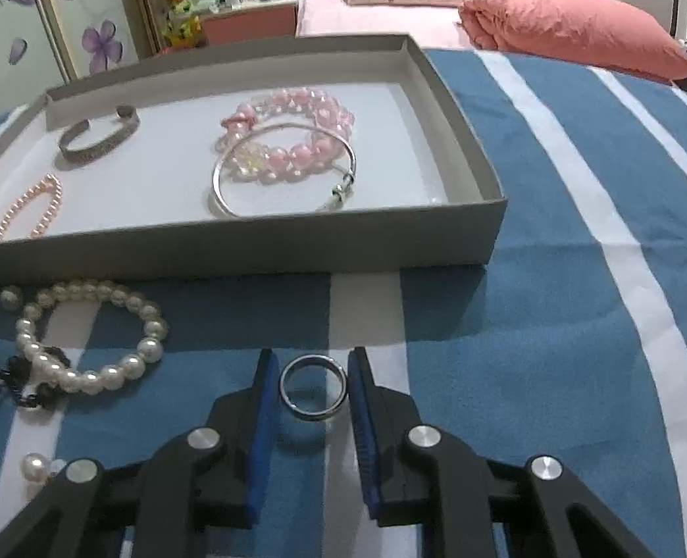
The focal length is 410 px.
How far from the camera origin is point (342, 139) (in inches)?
7.95

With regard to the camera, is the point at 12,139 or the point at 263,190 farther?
the point at 12,139

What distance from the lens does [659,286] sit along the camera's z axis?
0.494 feet

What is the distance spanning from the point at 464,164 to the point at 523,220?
1.54 inches

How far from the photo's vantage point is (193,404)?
12.9cm

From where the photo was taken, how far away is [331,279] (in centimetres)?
16.2

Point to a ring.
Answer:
(314,383)

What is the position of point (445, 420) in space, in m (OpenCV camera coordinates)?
(0.034, 0.046, 0.124)

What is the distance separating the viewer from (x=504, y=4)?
858 mm

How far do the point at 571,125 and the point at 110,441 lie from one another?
32.1cm

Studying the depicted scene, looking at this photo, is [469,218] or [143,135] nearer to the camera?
[469,218]

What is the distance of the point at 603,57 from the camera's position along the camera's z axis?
0.83 meters

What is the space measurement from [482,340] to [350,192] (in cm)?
9.5

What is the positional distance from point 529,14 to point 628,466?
1127 mm

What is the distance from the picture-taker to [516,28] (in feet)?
2.76

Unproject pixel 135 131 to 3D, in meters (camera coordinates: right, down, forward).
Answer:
(-0.148, -0.105, 0.249)

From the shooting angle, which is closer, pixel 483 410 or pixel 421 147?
pixel 483 410

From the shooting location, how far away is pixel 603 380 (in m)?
0.13
